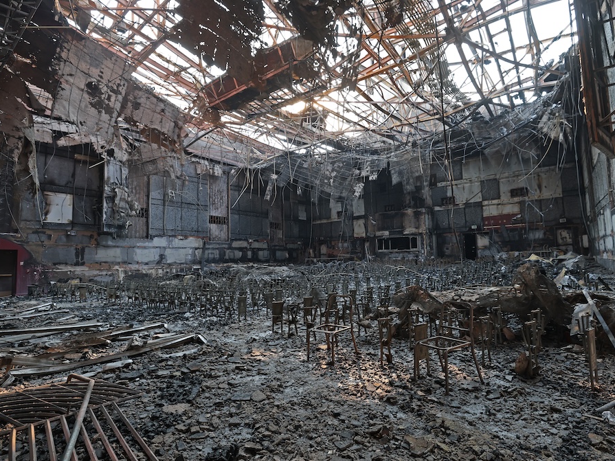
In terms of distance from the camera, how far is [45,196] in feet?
56.4

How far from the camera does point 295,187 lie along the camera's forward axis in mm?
32393

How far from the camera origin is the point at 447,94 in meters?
11.8

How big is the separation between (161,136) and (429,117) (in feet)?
45.9

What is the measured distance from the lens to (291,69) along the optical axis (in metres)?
5.16

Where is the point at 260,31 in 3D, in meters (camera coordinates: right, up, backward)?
(-0.66, 2.78, -4.64)

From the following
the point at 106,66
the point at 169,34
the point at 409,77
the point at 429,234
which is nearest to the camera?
the point at 169,34

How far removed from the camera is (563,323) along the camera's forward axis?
5895mm

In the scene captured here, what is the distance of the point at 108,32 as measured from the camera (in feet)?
20.4

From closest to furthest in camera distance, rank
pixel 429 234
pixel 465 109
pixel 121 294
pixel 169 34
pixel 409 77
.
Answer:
pixel 169 34 → pixel 409 77 → pixel 121 294 → pixel 465 109 → pixel 429 234

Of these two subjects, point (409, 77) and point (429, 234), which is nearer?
point (409, 77)

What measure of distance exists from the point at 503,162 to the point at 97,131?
79.9 feet

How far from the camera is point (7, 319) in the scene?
373 inches

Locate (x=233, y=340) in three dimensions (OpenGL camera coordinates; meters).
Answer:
(-1.52, -2.27, -6.85)

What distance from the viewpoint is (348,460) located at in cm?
280

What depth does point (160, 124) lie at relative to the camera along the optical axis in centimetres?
739

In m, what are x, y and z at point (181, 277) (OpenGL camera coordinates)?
(-7.42, -2.75, -19.48)

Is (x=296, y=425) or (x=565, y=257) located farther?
(x=565, y=257)

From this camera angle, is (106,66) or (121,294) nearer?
(106,66)

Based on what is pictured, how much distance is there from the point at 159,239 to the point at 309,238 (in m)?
14.7

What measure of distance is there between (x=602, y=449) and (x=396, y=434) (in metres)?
1.68

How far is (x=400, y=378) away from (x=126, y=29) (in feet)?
29.8

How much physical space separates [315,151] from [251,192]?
21.4 ft
